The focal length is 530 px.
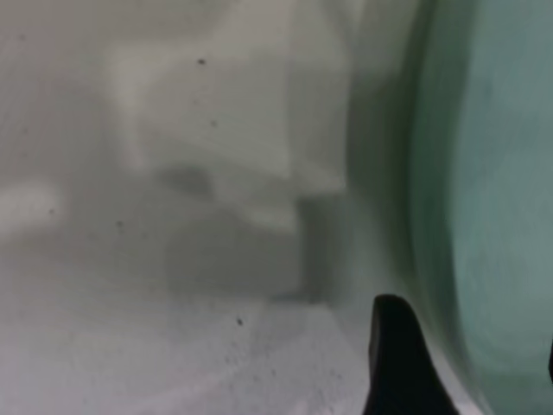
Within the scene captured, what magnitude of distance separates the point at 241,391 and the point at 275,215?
47 millimetres

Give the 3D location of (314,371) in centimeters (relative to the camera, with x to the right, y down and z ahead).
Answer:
(0.9, 4.4, 14.9)

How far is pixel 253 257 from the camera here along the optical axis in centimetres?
13.0

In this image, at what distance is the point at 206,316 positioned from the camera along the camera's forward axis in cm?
12.7

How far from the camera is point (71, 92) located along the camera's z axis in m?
0.10

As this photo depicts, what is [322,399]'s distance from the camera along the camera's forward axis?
15.3 centimetres

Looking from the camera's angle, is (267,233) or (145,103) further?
(267,233)

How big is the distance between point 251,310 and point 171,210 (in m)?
0.03

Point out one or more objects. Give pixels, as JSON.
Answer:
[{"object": "green plate", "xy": [501, 173]}]

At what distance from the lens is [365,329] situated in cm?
15.5

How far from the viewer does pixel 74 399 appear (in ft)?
0.38

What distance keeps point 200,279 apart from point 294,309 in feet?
0.10

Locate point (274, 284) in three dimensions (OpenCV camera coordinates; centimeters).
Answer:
(-0.2, 1.8, 13.5)

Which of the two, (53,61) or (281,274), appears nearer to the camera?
(53,61)

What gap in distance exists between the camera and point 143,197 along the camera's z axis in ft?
0.37

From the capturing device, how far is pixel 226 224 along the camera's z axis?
124 millimetres
